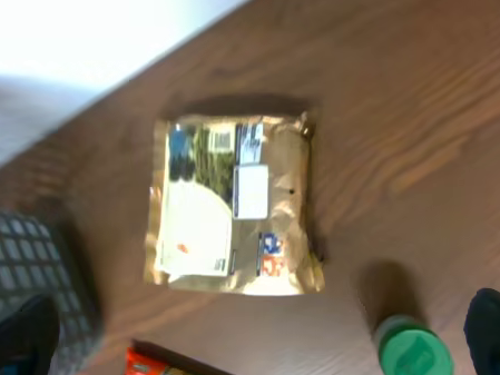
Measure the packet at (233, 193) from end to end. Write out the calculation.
True size ≈ 20.7 cm
Opposite edges: (233, 116), (233, 292)
Size in pixels = 292 - 116 = 176 px
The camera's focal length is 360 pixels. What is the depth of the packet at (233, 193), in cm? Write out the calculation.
Distance from the camera = focal length · true size / size in pixels = 360 · 20.7 / 176 = 42.3 cm
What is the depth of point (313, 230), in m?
0.463
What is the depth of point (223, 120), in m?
0.443
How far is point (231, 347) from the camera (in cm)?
46.2
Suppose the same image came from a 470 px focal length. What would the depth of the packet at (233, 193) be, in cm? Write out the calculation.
Distance from the camera = focal length · true size / size in pixels = 470 · 20.7 / 176 = 55.3 cm
